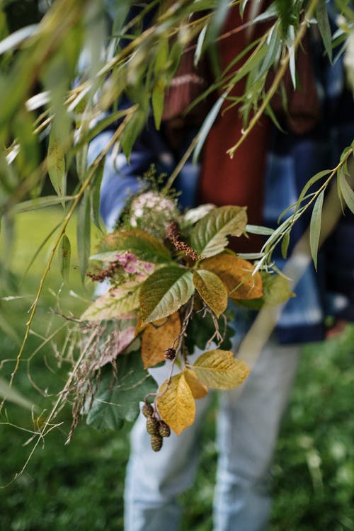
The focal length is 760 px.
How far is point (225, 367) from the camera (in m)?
0.98
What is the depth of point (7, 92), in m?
0.67
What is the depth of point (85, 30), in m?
0.68
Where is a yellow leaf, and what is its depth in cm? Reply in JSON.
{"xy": [236, 275], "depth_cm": 103.1}
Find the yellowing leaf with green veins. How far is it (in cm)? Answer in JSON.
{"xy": [135, 246], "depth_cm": 104.1}
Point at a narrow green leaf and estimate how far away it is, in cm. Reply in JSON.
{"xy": [83, 233], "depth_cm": 91.8}
